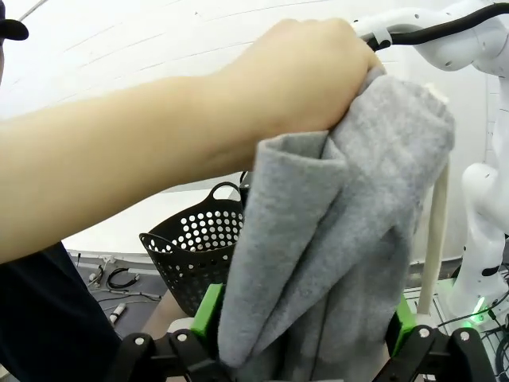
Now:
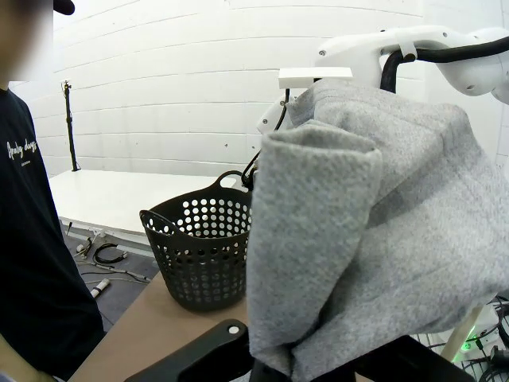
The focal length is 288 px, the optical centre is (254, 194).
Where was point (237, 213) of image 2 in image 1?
[234, 222]
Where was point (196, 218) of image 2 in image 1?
[196, 232]
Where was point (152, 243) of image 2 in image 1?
[156, 263]
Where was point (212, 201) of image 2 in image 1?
[209, 214]
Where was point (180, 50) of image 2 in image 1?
[160, 70]
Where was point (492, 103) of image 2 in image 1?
[477, 74]
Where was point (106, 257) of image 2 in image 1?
[120, 282]
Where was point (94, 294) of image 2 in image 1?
[112, 320]
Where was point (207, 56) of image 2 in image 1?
[187, 72]
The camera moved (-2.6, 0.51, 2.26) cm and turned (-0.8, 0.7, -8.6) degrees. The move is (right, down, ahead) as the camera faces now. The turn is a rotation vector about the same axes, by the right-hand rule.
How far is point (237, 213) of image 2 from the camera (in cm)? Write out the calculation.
Match in image 1: (234, 222)
Lens distortion: small
Without the rotation = (234, 222) rotated by (0.8, -0.7, 8.6) degrees = (227, 214)
Disparity in x = 227 − 237 = -10 px
Pixels from centre = 227 − 254 = -27 px
Depth = (focal length × move right − pixels from centre × move ahead) / disparity = (288 × (-2.6) − (-27) × 2.26) / (-10) = (-748.8 − (-61.02)) / (-10) = -687.78 / (-10) = 68.8 cm
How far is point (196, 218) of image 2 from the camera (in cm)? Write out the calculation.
Match in image 1: (196, 232)
Lens distortion: small
Without the rotation = (196, 232) rotated by (0.8, -0.7, 8.6) degrees = (188, 219)
Disparity in x = 188 − 196 = -8 px, too small to triangulate
Estimated depth ≈ 69.5 cm
